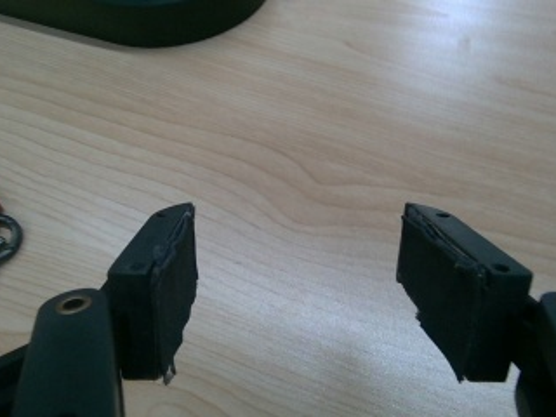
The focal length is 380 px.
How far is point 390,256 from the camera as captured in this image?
0.553ft

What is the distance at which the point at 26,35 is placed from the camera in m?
0.26

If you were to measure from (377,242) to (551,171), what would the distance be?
0.320 ft

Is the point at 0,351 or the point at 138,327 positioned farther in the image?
the point at 0,351

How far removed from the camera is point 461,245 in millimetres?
78

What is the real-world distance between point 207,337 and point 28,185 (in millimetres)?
129

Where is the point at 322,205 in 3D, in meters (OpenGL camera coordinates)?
(0.021, 0.001, -0.182)

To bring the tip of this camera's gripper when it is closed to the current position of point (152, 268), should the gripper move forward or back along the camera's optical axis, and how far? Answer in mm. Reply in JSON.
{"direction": "back", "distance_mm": 43}

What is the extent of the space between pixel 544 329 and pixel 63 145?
22.5cm

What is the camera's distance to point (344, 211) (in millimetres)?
181

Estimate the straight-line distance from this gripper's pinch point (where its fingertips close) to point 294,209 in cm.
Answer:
6.9

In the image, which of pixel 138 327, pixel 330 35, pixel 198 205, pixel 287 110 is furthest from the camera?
pixel 330 35

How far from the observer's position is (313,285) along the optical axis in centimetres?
16.2

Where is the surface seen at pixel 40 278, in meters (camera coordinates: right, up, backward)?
(-0.108, -0.032, -0.167)

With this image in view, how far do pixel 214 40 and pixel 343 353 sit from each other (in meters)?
0.21

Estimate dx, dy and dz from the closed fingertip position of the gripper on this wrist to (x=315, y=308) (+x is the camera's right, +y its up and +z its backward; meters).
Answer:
(0.010, -0.035, -0.045)

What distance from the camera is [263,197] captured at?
0.610 ft

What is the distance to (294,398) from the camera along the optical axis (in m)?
0.14

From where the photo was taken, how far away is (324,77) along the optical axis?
0.750 ft

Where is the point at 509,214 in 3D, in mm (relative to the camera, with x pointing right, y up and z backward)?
(107, -3, -178)

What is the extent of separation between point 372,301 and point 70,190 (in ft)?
0.52

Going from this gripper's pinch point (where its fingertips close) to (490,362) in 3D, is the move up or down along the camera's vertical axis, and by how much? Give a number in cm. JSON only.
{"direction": "down", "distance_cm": 2.3}

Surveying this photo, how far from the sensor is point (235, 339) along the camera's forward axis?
152 mm

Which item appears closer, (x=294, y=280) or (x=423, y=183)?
(x=294, y=280)

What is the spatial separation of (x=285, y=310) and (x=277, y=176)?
68 millimetres

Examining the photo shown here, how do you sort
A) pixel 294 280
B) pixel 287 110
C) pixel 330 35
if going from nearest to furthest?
1. pixel 294 280
2. pixel 287 110
3. pixel 330 35

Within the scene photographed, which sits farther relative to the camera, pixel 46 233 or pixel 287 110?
pixel 287 110
